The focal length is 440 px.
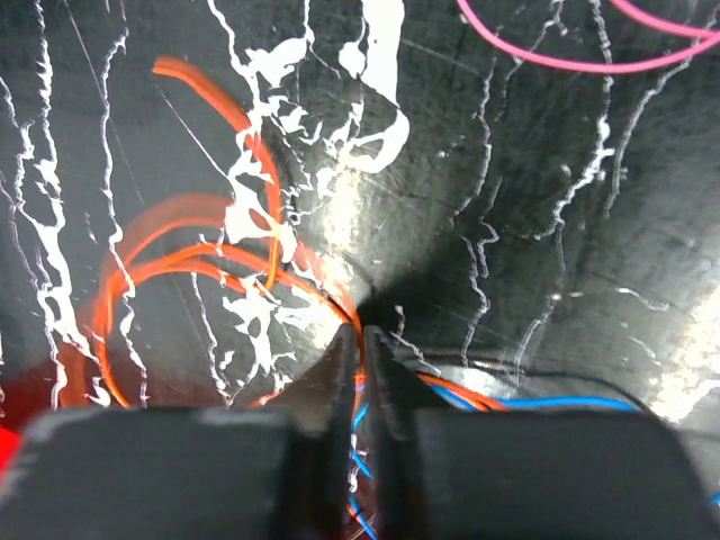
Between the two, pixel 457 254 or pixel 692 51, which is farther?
pixel 457 254

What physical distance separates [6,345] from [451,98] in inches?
9.74

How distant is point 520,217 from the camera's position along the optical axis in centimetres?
12.4

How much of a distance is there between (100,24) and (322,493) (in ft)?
0.52

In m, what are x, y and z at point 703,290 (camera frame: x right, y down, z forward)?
(0.090, 0.004, 0.116)

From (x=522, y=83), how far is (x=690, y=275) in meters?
0.07

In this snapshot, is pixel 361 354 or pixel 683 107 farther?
pixel 361 354

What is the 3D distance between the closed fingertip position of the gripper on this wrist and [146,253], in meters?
0.09

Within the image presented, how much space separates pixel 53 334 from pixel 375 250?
0.557 feet

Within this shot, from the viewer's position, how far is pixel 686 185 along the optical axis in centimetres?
10.8

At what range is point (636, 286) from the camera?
121mm

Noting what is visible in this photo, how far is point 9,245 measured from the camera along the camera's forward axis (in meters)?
0.19

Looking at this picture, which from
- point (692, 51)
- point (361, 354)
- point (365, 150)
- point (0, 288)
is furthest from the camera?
point (0, 288)

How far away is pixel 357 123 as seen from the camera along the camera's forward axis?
128 mm

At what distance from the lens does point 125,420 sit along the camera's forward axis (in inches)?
1.34

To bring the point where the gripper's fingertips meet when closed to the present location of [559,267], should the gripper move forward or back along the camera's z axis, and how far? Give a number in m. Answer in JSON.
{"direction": "back", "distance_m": 0.024}

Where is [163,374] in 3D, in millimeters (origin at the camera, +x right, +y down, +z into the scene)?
(-89, 44, 194)

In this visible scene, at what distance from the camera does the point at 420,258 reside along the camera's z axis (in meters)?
0.14

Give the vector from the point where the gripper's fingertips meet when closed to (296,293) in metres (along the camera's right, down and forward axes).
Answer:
(-0.022, -0.013, 0.007)

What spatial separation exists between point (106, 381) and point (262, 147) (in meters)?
0.15

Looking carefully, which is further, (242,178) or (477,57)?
(242,178)

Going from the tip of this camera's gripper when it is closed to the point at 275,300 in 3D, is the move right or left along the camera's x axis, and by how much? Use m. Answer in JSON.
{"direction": "left", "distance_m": 0.031}

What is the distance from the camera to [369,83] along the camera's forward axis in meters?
0.12

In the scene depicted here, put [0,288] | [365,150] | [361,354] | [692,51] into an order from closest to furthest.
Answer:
[692,51] < [365,150] < [361,354] < [0,288]

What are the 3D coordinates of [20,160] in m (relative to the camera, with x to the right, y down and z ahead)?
(-0.137, -0.046, 0.173)

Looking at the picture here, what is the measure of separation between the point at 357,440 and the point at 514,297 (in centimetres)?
8.5

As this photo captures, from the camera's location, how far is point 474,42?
0.365ft
